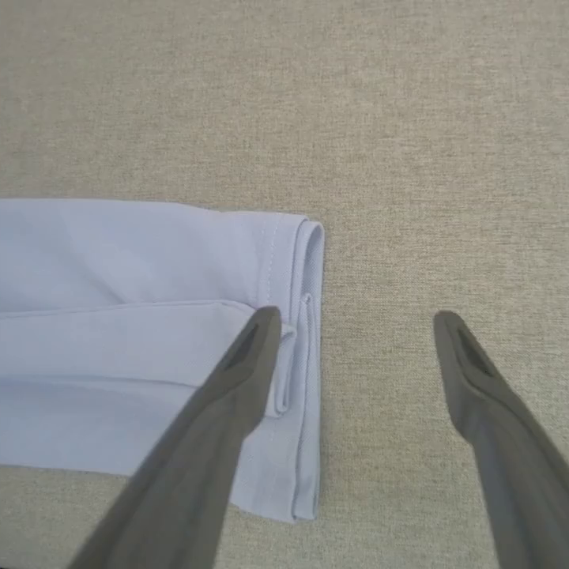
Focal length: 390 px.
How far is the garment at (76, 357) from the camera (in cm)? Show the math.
Actual span ≈ 13.2 cm
Edge pixels: (72, 469), (83, 199)
Apparent span = √((83 − 72)² + (469 − 199)²) = 270 px
Distance = focal length × actual span ÷ apparent span = 390 × 13.2 ÷ 270 = 19.1 cm
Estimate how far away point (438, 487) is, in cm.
16.7
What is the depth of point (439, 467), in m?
0.168
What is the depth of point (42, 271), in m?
0.192
